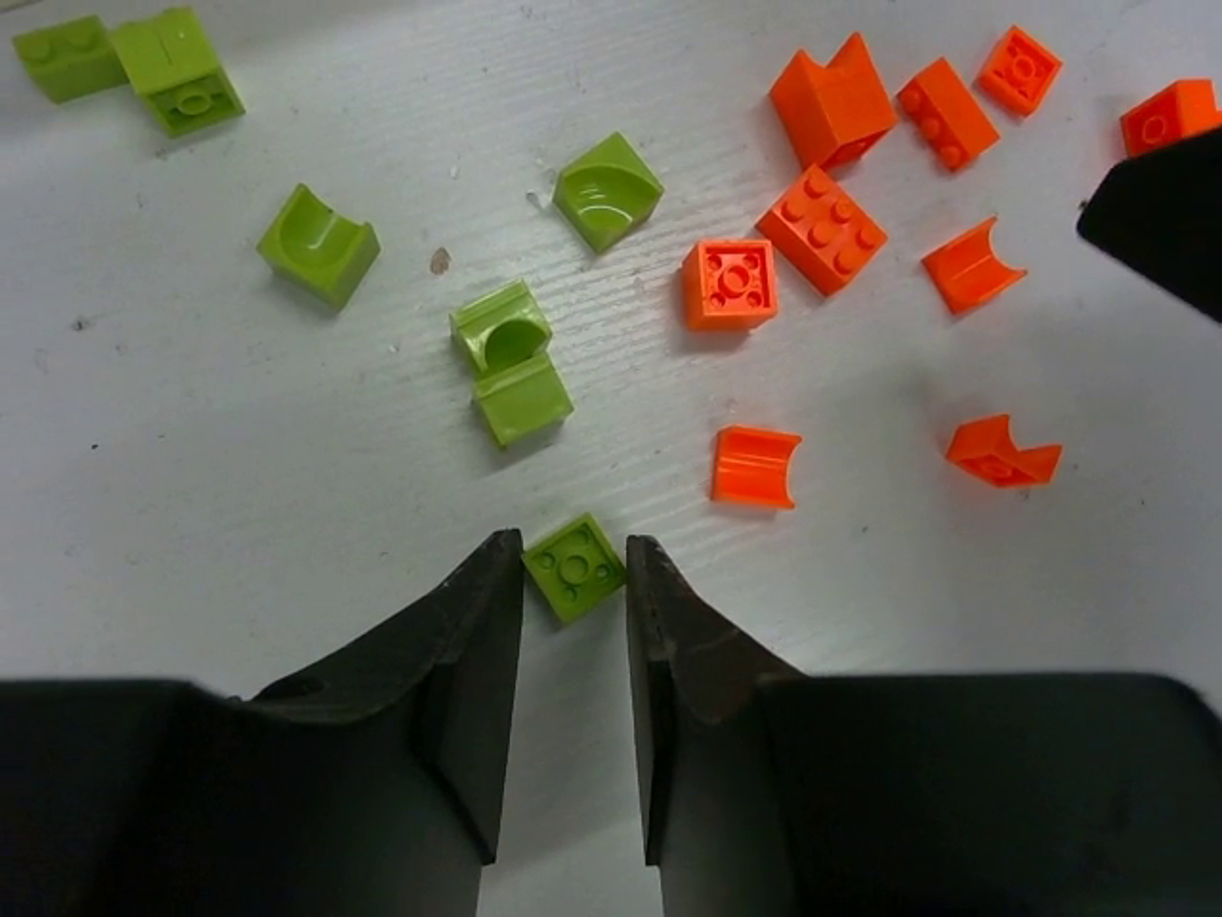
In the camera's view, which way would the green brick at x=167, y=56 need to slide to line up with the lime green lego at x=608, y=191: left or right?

right

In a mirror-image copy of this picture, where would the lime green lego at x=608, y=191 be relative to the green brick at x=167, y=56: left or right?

left

